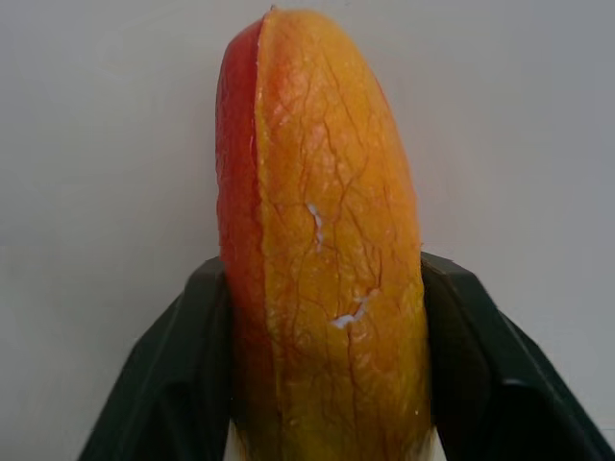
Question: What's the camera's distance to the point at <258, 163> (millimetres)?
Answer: That's 66 mm.

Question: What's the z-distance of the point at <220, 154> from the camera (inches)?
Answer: Somewhere near 2.9 in.

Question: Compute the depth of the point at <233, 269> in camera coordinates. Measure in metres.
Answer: About 0.069 m.

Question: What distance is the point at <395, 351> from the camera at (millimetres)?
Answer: It's roughly 66 mm from the lens.

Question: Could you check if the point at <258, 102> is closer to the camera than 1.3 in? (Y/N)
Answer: N

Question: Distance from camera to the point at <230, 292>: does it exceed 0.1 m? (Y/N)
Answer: N

